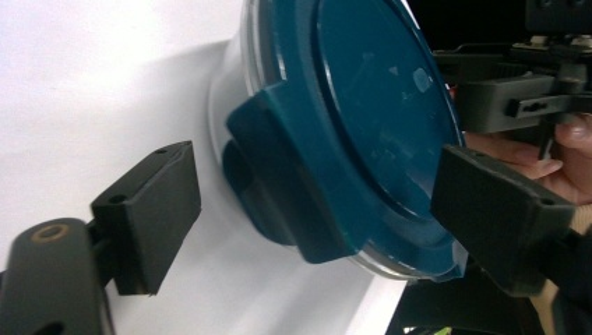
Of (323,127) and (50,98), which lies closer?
(323,127)

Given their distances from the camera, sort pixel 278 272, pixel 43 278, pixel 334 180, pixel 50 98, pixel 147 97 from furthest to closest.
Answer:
pixel 278 272 → pixel 147 97 → pixel 50 98 → pixel 334 180 → pixel 43 278

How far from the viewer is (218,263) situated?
126mm

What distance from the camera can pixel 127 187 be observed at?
6.8cm

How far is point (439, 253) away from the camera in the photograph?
0.338 ft

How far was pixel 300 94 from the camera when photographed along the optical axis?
0.238 feet

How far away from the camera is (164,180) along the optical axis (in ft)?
0.25

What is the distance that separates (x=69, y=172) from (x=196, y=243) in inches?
2.01

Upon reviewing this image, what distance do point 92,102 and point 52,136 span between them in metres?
0.02

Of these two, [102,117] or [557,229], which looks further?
[102,117]

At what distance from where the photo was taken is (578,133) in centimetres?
17.5

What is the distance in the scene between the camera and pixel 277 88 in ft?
0.22

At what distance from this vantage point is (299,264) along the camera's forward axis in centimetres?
15.7

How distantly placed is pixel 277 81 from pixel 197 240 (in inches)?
3.20

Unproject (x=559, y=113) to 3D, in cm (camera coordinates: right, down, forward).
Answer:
(15.0, -3.0, 17.0)

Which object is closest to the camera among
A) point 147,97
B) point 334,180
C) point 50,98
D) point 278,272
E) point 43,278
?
point 43,278

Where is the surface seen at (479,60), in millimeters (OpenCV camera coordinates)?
(122, -70, 197)

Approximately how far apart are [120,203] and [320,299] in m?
0.13

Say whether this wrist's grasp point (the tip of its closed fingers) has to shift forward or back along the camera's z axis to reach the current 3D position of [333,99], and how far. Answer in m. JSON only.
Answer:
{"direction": "back", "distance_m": 0.033}

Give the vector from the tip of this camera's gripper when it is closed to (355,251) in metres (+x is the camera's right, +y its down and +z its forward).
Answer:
(0.005, 0.015, -0.035)

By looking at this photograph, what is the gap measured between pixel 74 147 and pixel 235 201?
6.5cm

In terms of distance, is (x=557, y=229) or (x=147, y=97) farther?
(x=147, y=97)

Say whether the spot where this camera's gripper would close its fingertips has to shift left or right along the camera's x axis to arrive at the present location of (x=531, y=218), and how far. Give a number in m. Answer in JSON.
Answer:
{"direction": "right", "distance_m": 0.043}

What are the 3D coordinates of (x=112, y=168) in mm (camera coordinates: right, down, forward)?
(-66, 0, 109)

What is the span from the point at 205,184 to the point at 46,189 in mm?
55

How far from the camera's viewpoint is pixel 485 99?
0.535ft

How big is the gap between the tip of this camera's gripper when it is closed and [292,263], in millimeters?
60
